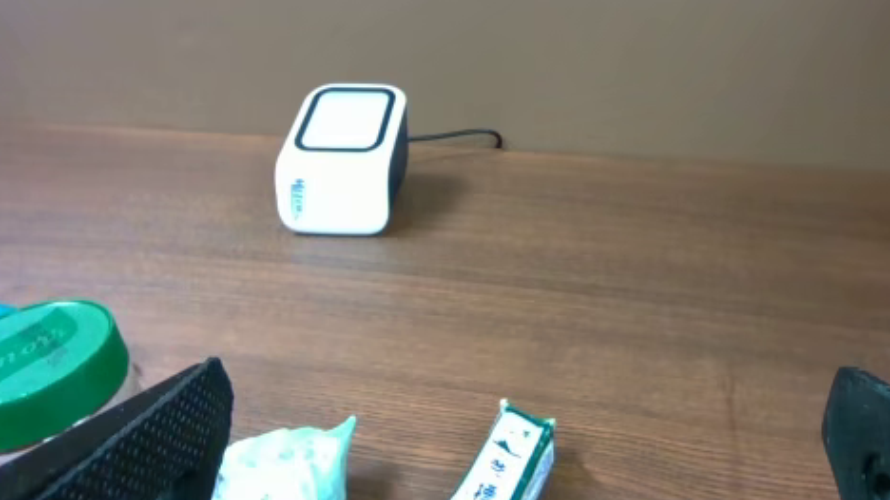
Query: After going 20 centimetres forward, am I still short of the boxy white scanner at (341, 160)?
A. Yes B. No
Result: A
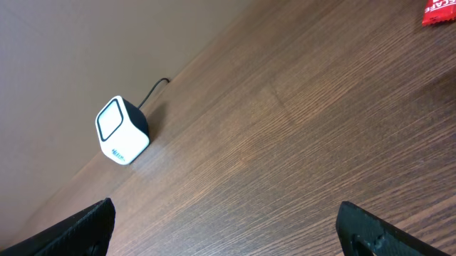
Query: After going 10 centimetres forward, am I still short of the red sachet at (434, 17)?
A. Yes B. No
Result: A
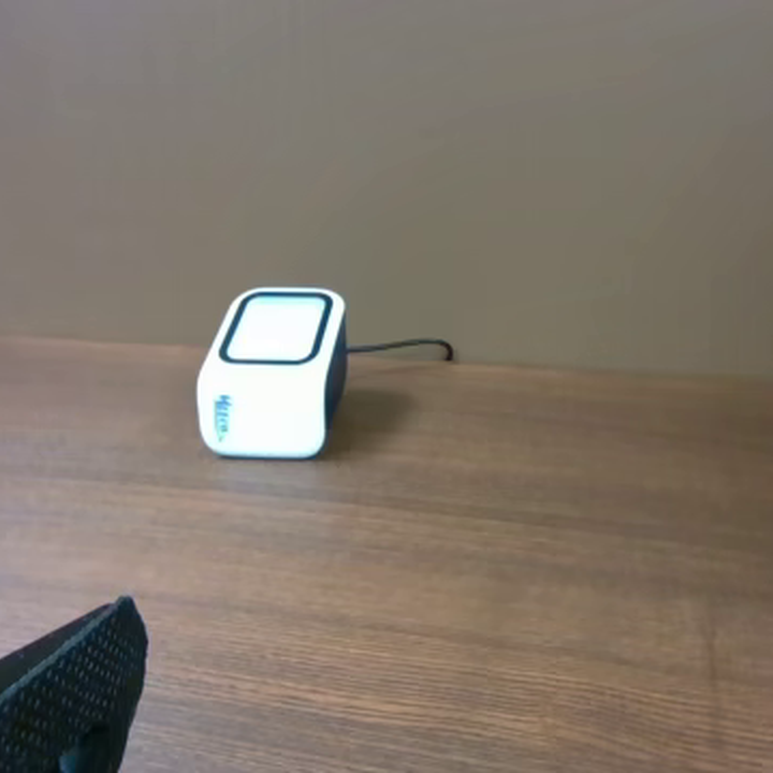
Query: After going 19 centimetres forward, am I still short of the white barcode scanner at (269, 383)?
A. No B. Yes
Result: B
